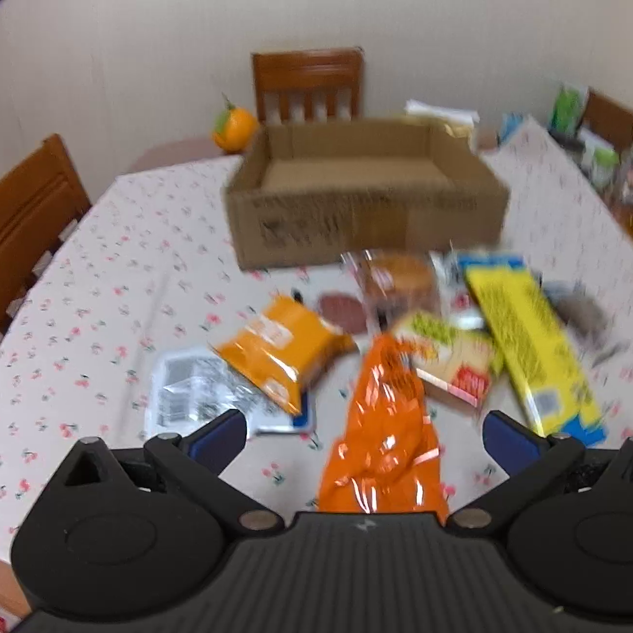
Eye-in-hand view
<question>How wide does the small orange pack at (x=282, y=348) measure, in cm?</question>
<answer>5.6 centimetres</answer>
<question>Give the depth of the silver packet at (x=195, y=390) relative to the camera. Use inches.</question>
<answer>8.8 inches</answer>
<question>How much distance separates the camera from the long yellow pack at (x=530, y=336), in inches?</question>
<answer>9.6 inches</answer>
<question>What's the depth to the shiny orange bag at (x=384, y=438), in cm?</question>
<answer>19.8 centimetres</answer>
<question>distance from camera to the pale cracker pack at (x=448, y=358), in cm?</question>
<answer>23.9 centimetres</answer>
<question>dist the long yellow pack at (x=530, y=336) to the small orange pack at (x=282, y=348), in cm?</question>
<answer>17.3 centimetres</answer>
